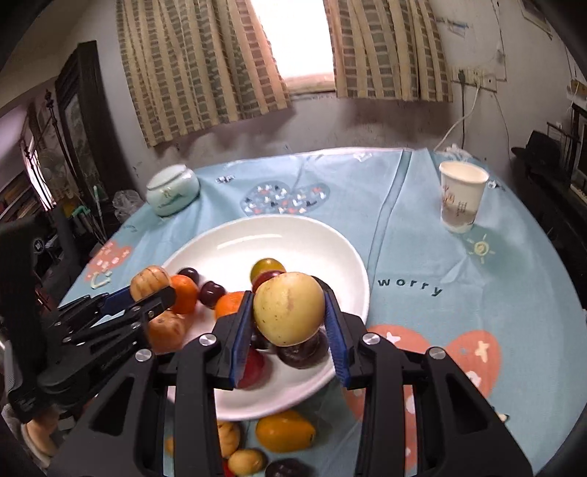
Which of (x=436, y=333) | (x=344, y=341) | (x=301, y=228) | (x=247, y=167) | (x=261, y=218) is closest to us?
(x=344, y=341)

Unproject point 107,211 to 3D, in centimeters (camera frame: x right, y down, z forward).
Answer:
(-134.4, -20.8, 124.1)

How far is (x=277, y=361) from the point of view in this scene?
17.8 cm

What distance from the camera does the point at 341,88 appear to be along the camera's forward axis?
2.239ft

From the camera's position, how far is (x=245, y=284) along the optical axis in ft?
0.86

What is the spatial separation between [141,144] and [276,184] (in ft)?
4.17

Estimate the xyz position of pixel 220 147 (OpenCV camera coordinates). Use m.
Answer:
(-0.367, -0.480, 1.073)

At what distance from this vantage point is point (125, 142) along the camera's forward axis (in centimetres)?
114.1

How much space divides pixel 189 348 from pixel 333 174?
41.0 centimetres

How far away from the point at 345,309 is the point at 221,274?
166mm

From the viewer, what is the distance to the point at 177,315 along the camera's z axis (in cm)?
21.8

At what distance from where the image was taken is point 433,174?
1.164 feet

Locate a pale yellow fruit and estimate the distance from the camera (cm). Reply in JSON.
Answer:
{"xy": [288, 309], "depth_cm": 9.4}

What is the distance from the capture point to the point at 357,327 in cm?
8.4

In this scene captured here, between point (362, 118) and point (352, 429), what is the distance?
1009mm

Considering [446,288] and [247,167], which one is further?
[247,167]

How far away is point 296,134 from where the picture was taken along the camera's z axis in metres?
0.96

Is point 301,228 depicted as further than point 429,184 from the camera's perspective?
No
